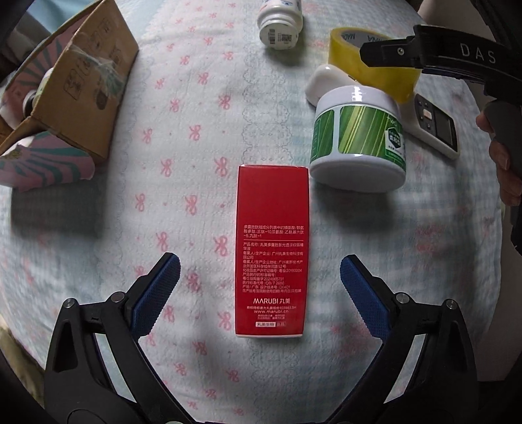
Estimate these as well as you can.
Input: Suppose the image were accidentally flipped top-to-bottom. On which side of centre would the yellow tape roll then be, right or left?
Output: Right.
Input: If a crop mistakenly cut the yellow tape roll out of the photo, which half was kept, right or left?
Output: Left.
